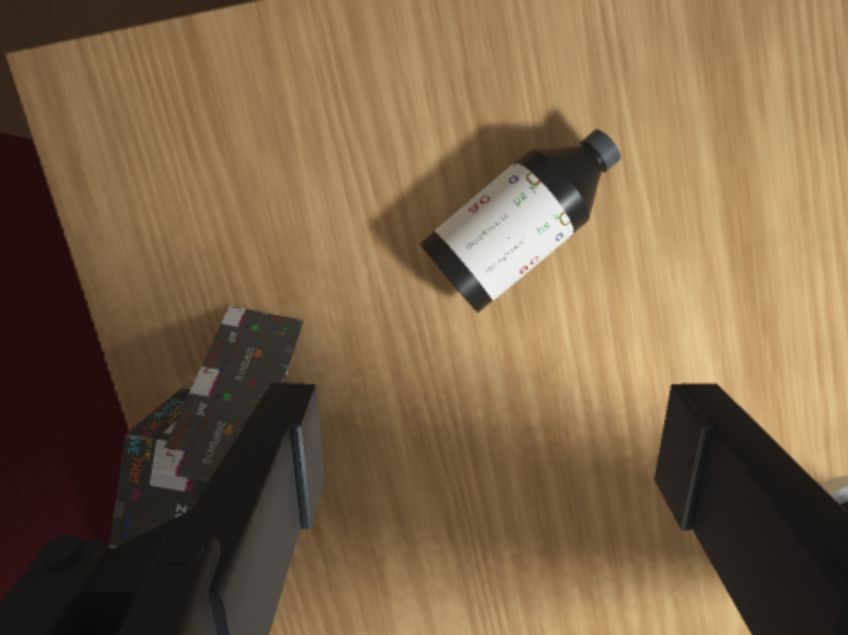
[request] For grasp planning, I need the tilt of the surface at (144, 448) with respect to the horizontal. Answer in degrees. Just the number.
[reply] 0
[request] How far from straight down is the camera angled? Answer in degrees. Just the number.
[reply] 10
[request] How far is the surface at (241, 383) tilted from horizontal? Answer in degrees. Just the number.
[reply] 56
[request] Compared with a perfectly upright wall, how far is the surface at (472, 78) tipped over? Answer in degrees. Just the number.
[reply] 90
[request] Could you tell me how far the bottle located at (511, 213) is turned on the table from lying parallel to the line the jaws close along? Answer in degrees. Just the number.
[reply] 40
